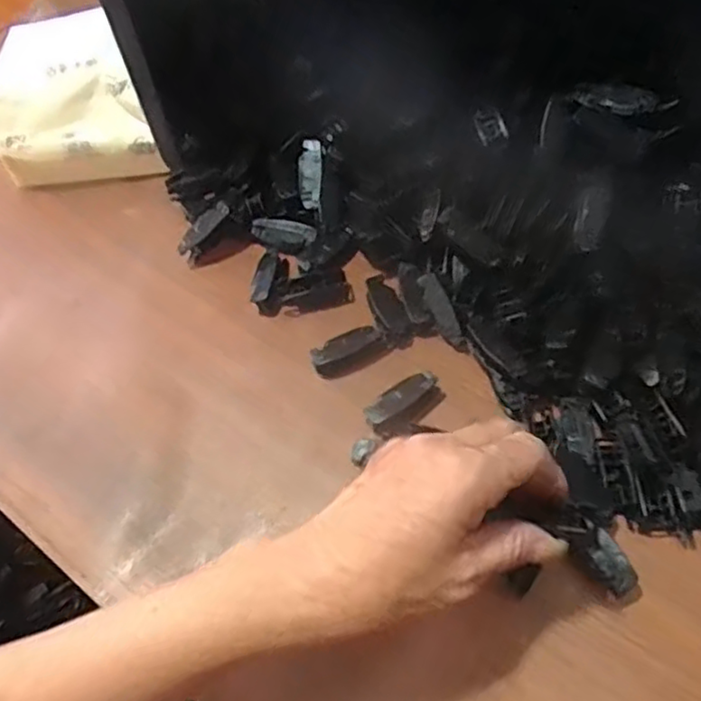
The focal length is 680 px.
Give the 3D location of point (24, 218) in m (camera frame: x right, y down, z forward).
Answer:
(-0.255, -0.104, 0.535)

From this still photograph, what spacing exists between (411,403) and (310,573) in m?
0.16

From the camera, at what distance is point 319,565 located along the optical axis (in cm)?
26.7

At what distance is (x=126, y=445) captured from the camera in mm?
423

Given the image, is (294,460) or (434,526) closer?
(434,526)

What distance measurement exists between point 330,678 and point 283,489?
0.351 feet

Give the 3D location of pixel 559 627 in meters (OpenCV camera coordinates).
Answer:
(0.107, 0.141, 0.348)

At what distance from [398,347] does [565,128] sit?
171mm

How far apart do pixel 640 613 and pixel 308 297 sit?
0.27 meters

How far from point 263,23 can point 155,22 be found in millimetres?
77

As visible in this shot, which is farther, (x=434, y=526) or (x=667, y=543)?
(x=667, y=543)

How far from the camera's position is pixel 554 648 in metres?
0.34

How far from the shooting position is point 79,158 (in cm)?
52.9

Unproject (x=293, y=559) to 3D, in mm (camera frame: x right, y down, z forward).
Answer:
(-23, 83, 271)

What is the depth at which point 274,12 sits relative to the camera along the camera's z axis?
47.9cm

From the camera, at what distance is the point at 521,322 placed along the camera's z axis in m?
0.41

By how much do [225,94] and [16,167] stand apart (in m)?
0.18

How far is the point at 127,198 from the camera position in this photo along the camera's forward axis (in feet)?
1.75

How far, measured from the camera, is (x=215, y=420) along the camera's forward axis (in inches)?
17.09

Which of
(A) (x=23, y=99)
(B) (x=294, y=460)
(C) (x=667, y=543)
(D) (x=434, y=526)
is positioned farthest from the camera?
(A) (x=23, y=99)

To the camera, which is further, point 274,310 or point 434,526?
point 274,310

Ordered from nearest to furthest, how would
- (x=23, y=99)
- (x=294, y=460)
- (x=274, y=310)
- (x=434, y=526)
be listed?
(x=434, y=526)
(x=294, y=460)
(x=274, y=310)
(x=23, y=99)

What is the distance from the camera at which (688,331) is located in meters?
0.38
